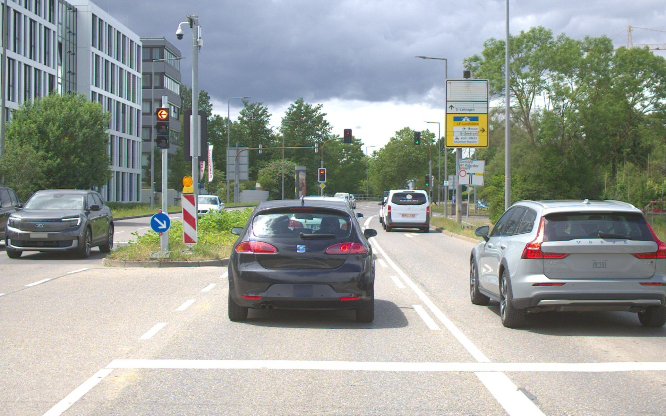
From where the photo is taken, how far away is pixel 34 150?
4709 cm

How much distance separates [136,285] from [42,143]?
3549 cm

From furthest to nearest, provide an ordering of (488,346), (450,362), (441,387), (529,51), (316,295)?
1. (529,51)
2. (316,295)
3. (488,346)
4. (450,362)
5. (441,387)

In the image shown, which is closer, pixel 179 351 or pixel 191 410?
pixel 191 410

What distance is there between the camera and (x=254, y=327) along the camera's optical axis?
1369 centimetres

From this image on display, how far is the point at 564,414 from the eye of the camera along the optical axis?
8.38 m

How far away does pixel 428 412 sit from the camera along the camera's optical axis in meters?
8.46

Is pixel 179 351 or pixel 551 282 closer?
pixel 179 351

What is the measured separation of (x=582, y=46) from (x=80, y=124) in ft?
117

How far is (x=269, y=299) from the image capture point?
43.5ft

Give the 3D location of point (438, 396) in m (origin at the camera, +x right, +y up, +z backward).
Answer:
(0.85, -1.50, -9.33)

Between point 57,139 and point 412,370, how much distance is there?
148ft

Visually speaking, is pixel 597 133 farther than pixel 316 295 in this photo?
Yes

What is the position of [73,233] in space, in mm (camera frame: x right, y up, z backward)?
(-5957, -679, -27487)

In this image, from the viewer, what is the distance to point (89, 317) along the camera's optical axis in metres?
14.5

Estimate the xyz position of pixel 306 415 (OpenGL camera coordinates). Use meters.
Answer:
(-0.17, -1.47, -8.31)

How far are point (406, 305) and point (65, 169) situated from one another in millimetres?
38808

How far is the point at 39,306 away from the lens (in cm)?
1585

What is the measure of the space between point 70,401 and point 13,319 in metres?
5.84

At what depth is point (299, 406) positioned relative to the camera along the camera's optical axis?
28.3 feet

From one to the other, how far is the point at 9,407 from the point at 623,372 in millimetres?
5241

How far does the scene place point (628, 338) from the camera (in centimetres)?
1284

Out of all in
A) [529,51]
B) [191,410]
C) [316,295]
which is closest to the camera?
[191,410]
